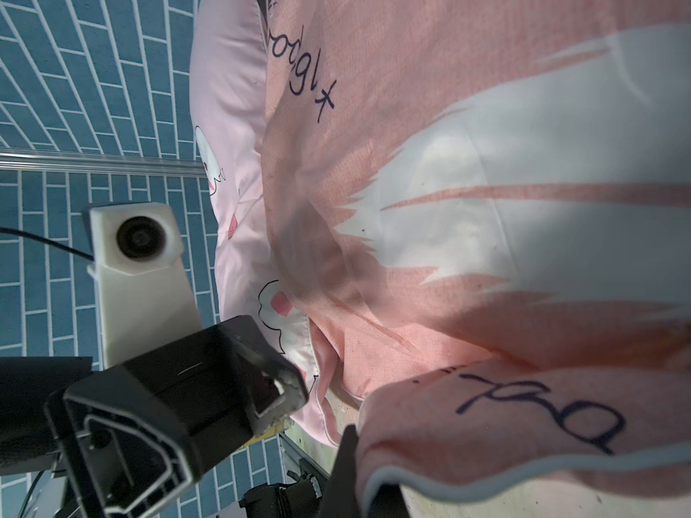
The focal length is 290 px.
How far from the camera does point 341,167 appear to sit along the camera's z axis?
0.17m

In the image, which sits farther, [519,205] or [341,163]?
[341,163]

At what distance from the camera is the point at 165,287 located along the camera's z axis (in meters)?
0.15

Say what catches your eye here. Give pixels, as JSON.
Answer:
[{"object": "piped fabric", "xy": [499, 432]}]

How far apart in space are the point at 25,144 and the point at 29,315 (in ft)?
1.17

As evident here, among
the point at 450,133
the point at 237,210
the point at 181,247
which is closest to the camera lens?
the point at 450,133

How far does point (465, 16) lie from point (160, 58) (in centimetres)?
65.6

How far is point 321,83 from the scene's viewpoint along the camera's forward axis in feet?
0.62

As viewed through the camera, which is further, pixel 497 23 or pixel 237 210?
pixel 237 210

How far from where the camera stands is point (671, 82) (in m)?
0.07

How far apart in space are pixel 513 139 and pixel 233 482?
36.32 inches

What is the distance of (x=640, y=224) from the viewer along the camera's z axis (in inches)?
3.12

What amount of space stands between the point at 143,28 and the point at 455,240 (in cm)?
64.3

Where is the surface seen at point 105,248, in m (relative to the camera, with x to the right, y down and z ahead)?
(-0.110, -0.004, 0.137)

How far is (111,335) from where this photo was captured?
0.458 ft

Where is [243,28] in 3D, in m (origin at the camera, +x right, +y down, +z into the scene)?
(-0.122, -0.257, 0.359)

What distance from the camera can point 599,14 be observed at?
75 millimetres

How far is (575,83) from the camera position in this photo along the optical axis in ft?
0.26
